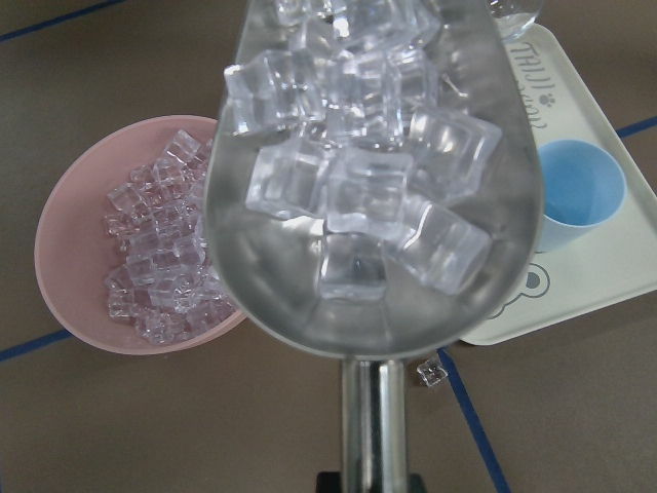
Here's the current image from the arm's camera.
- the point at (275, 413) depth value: 40.1 cm
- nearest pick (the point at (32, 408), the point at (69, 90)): the point at (32, 408)
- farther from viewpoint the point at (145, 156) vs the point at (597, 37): the point at (597, 37)
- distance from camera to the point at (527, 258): 14.4 cm
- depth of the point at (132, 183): 41.9 cm
